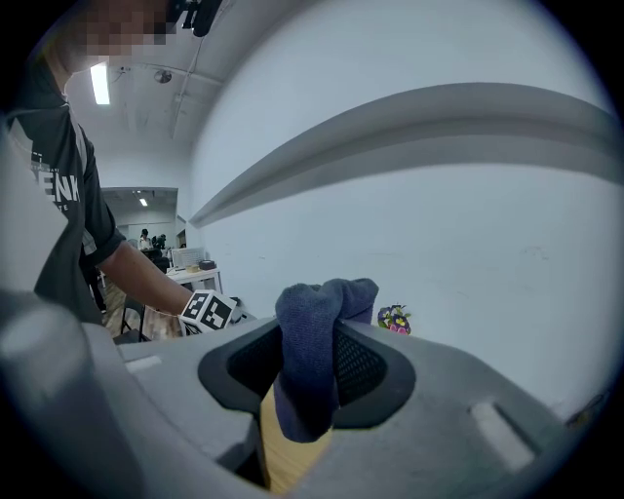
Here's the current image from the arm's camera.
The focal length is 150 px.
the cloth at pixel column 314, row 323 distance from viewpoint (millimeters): 88
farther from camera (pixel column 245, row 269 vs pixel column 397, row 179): pixel column 245, row 269
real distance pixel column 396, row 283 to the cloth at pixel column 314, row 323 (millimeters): 470
